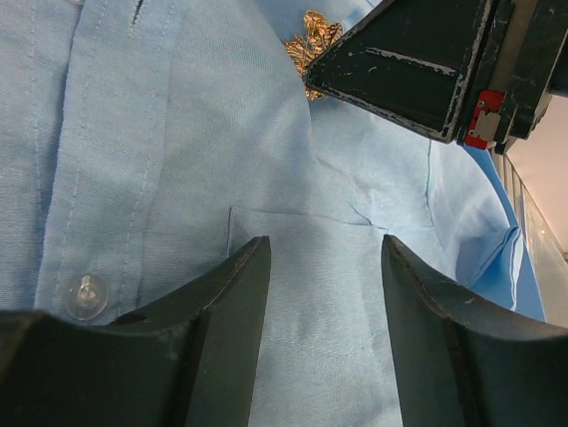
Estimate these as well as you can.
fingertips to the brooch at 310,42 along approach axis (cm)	9
